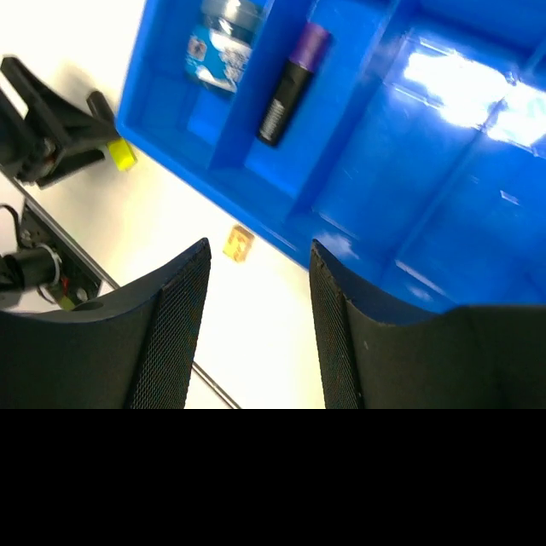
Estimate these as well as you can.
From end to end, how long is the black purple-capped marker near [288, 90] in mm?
103

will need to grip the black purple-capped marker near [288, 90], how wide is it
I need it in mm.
23

